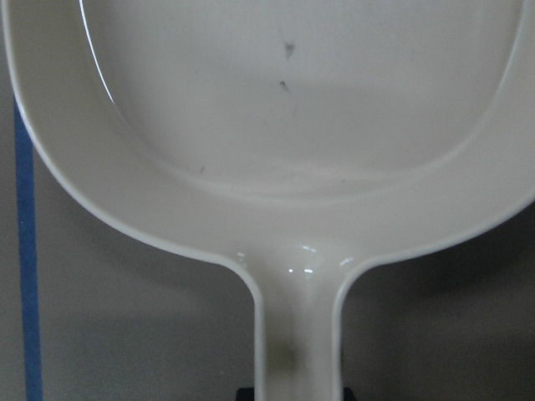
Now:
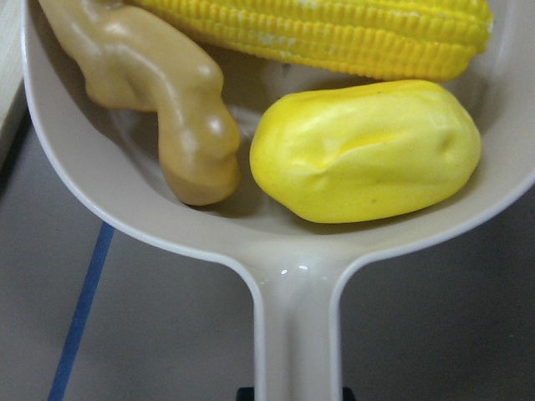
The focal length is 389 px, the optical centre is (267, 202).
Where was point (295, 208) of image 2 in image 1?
out of view
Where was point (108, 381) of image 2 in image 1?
[81, 289]
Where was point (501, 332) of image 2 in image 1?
out of view
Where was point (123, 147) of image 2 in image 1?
out of view
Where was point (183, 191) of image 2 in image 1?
out of view
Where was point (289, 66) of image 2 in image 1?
out of view
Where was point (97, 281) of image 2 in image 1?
[29, 167]
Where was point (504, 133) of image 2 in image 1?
out of view
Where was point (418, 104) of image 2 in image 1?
out of view
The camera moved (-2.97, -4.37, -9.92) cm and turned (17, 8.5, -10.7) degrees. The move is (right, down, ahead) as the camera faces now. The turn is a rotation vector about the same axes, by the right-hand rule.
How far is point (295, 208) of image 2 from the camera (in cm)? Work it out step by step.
Match in image 1: out of view, so can't triangulate
Depth ≈ 16.5 cm
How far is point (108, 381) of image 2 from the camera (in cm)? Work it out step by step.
Match in image 1: (81, 289)
Lens distortion: small
Without the rotation = (81, 289) rotated by (-17, -8.5, 10.7) degrees = (-52, 386)
Shift in x = -52 - 108 = -160 px
Pixels from centre = -52 - 267 = -319 px
Depth = (focal length × move right - pixels from centre × move ahead) / shift = (389 × (-2.97) - (-319) × (-9.92)) / (-160) = (-1155.33 - 3164.48) / (-160) = -4319.81 / (-160) = 27.0 cm
